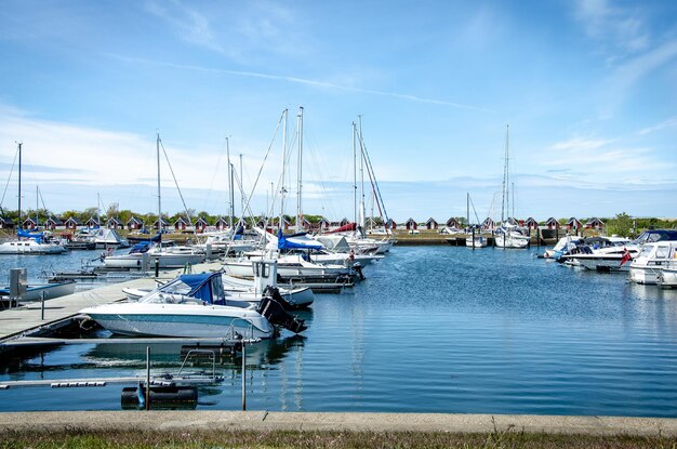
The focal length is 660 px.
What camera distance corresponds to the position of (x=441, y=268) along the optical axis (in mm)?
63094

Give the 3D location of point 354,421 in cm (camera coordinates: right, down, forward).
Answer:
(22, 280, 934)

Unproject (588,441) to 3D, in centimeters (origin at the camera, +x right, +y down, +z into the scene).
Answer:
(325, 282, 852)

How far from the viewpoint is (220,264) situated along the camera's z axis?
5084 cm

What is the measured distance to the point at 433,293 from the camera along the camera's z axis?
39.2 m

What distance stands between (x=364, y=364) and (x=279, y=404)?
4.82m

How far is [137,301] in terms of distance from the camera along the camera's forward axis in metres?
24.5

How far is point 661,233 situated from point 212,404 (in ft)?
180

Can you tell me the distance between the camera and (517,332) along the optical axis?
81.0 ft

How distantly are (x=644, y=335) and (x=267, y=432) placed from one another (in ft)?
63.7

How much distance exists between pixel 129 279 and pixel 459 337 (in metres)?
25.8

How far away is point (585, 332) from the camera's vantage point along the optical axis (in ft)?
81.3

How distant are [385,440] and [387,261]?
67.6 meters

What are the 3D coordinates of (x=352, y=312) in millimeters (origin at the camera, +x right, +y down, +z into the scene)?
(637, 4128, 30938)

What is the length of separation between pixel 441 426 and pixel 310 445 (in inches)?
75.8

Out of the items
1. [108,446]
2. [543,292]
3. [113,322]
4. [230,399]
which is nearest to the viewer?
[108,446]

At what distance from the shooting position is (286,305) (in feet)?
87.8

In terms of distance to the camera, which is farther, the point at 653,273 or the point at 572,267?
the point at 572,267

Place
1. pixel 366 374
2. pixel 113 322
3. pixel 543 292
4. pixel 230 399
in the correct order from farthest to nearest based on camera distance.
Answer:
pixel 543 292
pixel 113 322
pixel 366 374
pixel 230 399

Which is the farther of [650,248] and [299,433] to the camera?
[650,248]

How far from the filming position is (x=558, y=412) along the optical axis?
1379 centimetres

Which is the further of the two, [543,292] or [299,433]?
[543,292]

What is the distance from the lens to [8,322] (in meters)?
21.5
